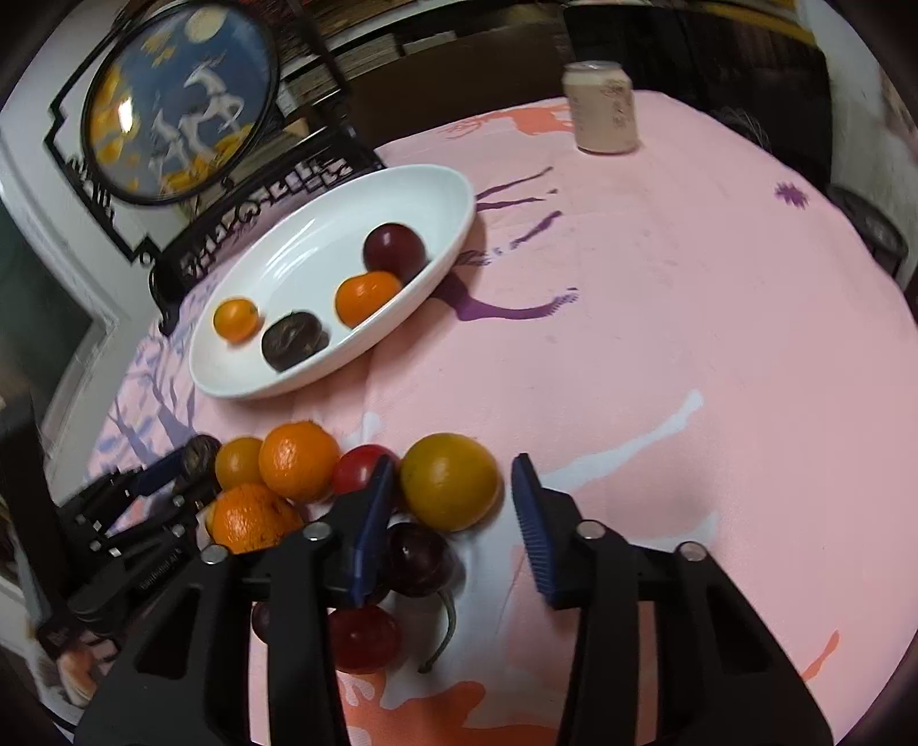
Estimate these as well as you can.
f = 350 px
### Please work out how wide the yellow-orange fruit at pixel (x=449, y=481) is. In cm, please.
Around 3.5 centimeters.

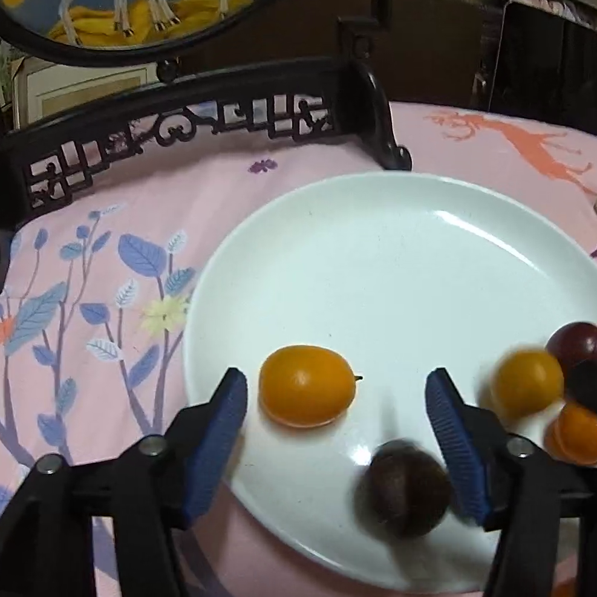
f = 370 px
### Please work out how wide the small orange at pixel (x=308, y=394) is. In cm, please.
Around 4.0 centimeters.

